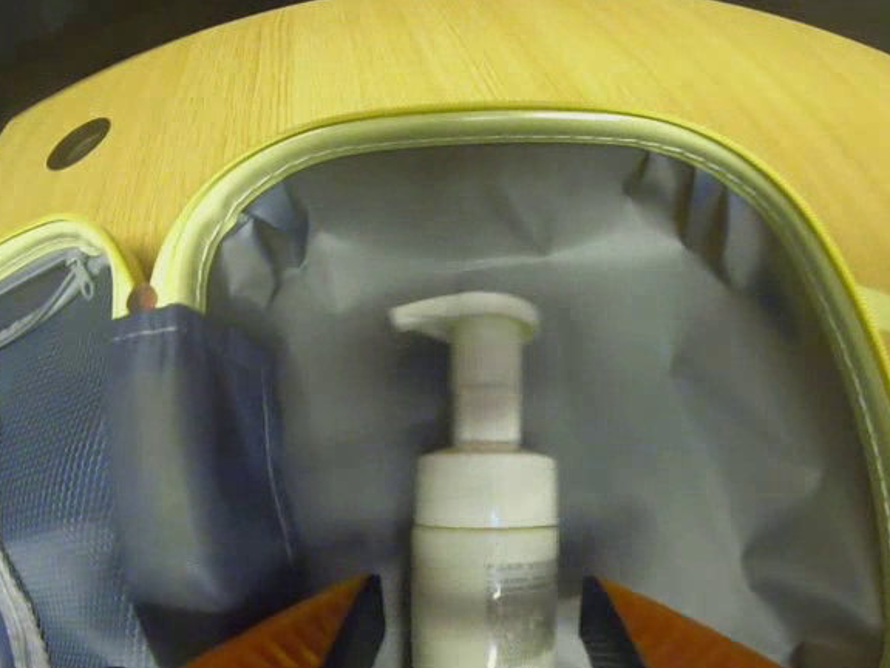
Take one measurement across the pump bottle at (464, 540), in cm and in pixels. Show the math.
True span ~ 4.3 cm
Edge pixels: (412, 543), (558, 535)
Span in pixels = sqrt((558 - 412)**2 + (543 - 535)**2) = 146 px
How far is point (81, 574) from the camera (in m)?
0.140
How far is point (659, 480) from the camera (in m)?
0.184
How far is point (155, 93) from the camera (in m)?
0.247
